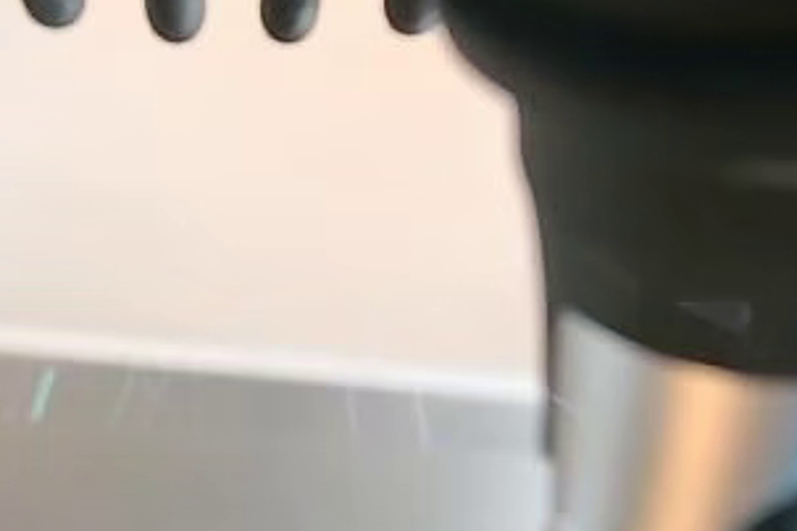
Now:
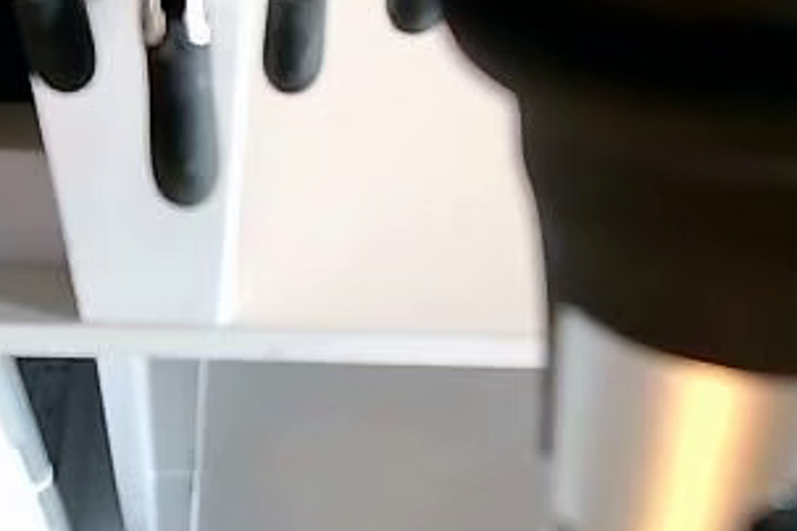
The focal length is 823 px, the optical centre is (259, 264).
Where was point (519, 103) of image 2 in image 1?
on the gripper
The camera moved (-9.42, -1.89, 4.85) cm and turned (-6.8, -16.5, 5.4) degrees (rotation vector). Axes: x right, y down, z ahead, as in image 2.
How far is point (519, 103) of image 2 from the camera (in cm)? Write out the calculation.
In image 1: it moves with the camera, so can't triangulate
Depth by eye ~ 6.8 cm
